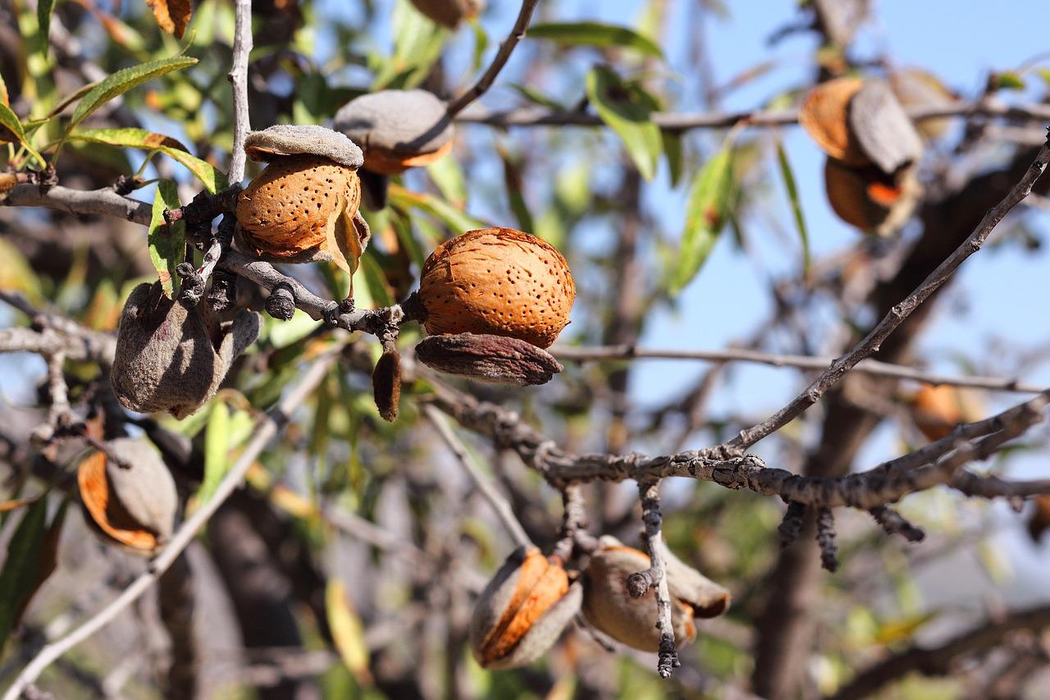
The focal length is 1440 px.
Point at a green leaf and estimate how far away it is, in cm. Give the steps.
Position in the image: (157, 145)
Opposite edges: (72, 133), (225, 180)
Span in the image = √((225 - 72)² + (180 - 133)²) = 160 px
Actual span ≈ 3.5 cm
Depth = focal length × actual span / span in the image = 1440 × 3.5 / 160 = 31.5 cm
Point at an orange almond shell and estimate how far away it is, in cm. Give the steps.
Position in the image: (498, 287)
Opposite edges: (420, 280), (574, 293)
Span in the image = √((574 - 420)² + (293 - 280)²) = 155 px
Actual span ≈ 3.1 cm
Depth = focal length × actual span / span in the image = 1440 × 3.1 / 155 = 28.8 cm
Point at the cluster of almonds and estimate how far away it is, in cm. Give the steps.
Position in the image: (588, 593)
Opposite edges: (472, 616), (724, 588)
Span in the image = √((724 - 472)² + (616 - 588)²) = 254 px
Actual span ≈ 5.7 cm
Depth = focal length × actual span / span in the image = 1440 × 5.7 / 254 = 32.3 cm
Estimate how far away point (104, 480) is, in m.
0.35
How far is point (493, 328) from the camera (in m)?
0.28
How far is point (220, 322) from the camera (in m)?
0.30
